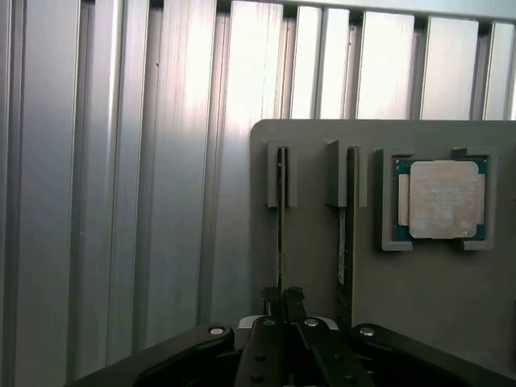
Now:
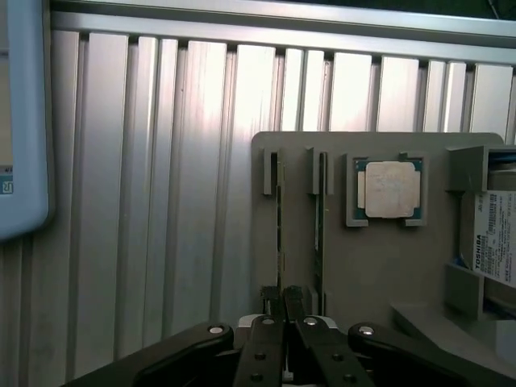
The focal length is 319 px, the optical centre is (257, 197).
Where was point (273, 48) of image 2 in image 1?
[280, 6]
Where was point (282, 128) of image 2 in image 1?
[292, 114]
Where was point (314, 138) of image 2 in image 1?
[338, 128]
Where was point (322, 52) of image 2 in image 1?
[346, 12]
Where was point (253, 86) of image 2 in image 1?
[253, 58]
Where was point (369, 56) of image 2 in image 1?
[411, 17]
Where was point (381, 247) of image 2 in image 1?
[429, 278]
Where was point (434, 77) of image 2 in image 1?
[499, 45]
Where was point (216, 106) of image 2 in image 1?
[202, 85]
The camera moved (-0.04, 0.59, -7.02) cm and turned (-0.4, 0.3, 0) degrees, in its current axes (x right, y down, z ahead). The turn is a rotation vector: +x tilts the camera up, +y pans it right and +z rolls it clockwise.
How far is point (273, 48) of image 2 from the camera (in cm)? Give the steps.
Match in image 1: (280, 6)
Lens distortion: small
Corrected for the turn = (280, 6) rotated by (0.4, -0.3, 0) degrees = (278, 3)
Disparity in y = 3 - 48 = -45 px
Pixels from centre = 3 - 197 = -194 px
Depth = (focal length * move down - pixels from centre * move ahead) / disparity = (319 * 0.59 - (-194) * (-7.02)) / (-45) = (188.21 - 1361.88) / (-45) = -1173.67 / (-45) = 26.1 cm
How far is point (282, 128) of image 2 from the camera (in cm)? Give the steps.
Match in image 1: (292, 114)
Lens distortion: small
Corrected for the turn = (292, 114) rotated by (0.4, -0.3, 0) degrees = (290, 112)
Disparity in y = 112 - 128 = -16 px
Pixels from centre = 112 - 197 = -85 px
Depth = (focal length * move down - pixels from centre * move ahead) / disparity = (319 * 0.59 - (-85) * (-7.02)) / (-16) = (188.21 - 596.7) / (-16) = -408.49 / (-16) = 25.5 cm
